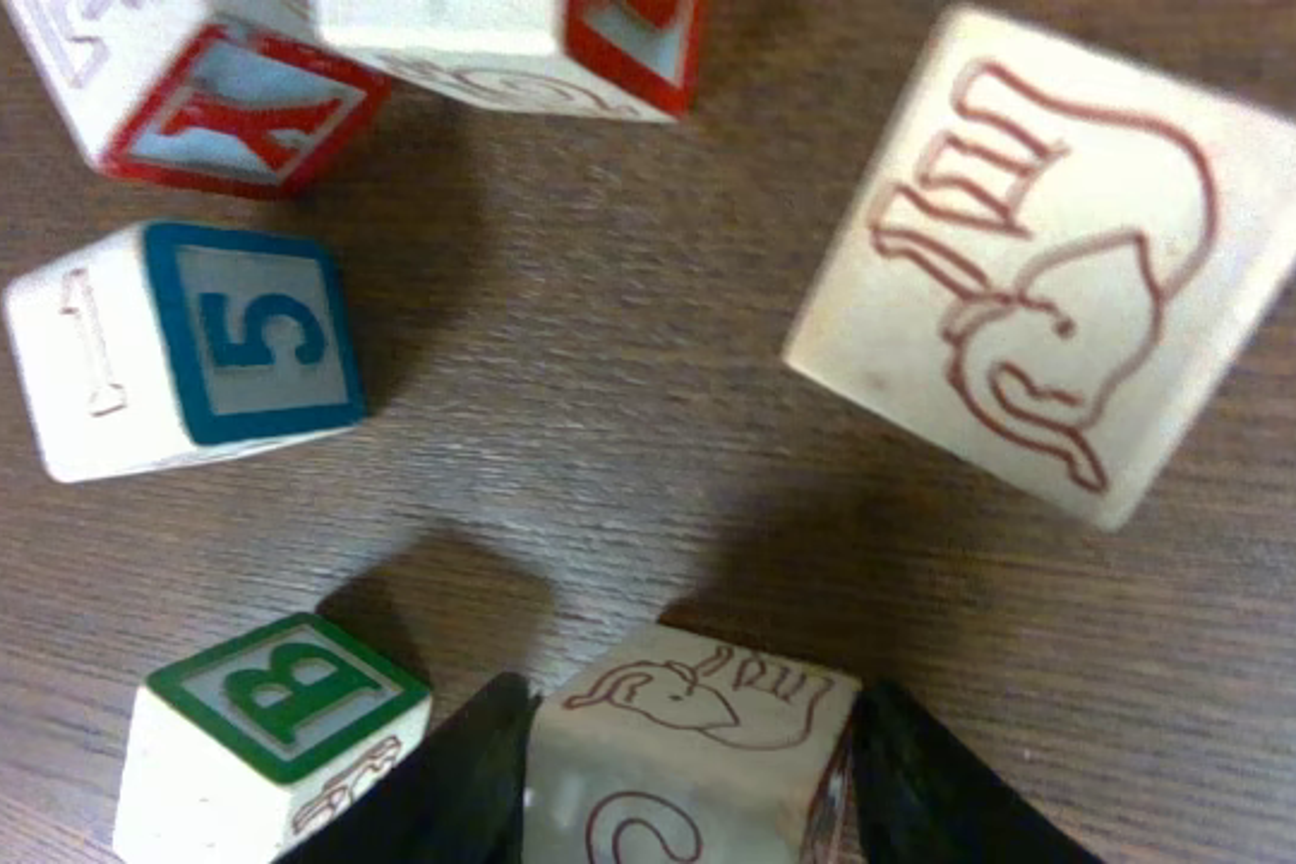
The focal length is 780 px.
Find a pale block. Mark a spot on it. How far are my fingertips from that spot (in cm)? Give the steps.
Where the fingertips would meet: at (690, 716), depth ≈ 9.5 cm
Pale block: at (1095, 205), depth ≈ 5.7 cm
Forward = object depth - fingertip depth = 5.7 - 9.5 = -3.8 cm
Right of the fingertips ≈ 3.0 cm
Down from the fingertips ≈ -5.1 cm
Straight-line distance = sqrt(forward^2 + right^2 + down^2) = sqrt((-3.8)^2 + 3.0^2 + (-5.1)^2) = 7.0 cm
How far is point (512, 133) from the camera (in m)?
0.109
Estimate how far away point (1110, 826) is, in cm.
9.0
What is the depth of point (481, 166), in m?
0.112
